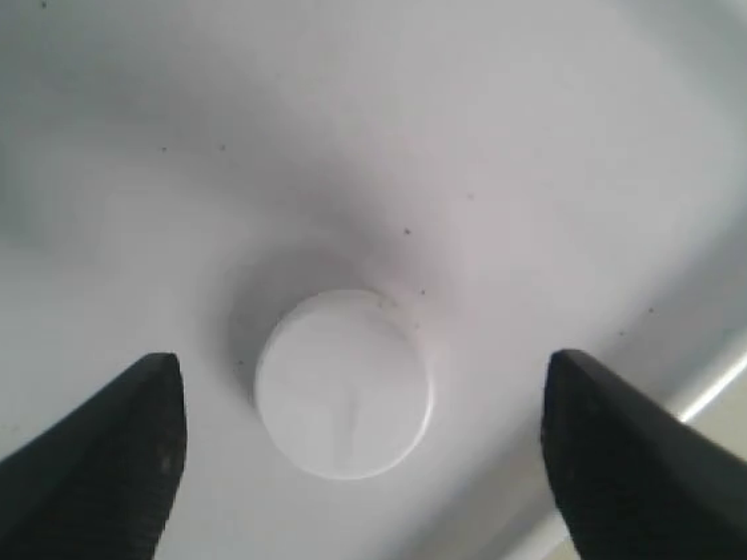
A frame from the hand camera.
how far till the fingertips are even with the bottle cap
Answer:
3.1 cm
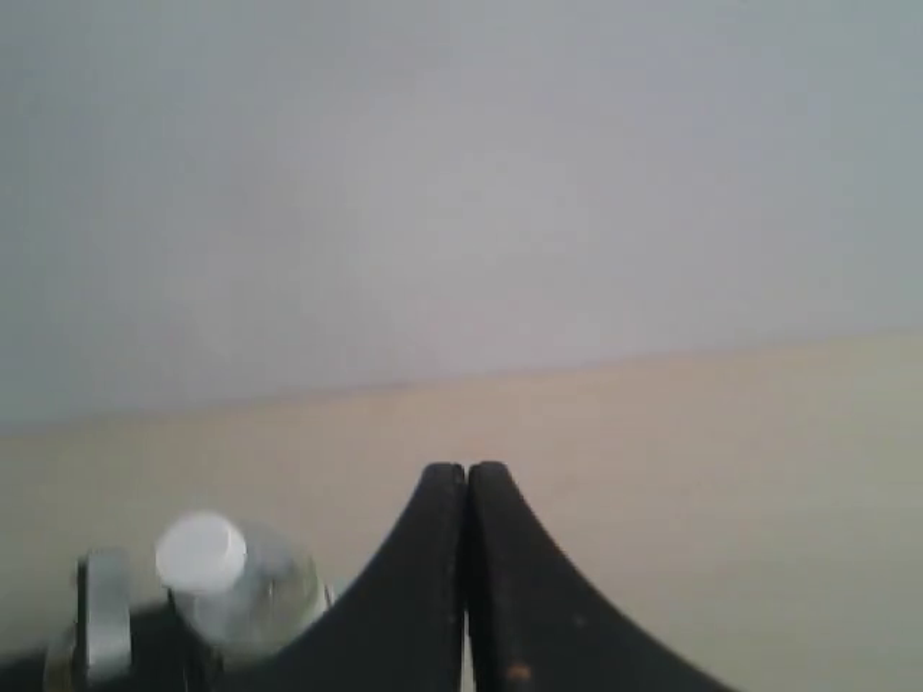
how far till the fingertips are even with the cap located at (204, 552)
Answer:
18.3 cm
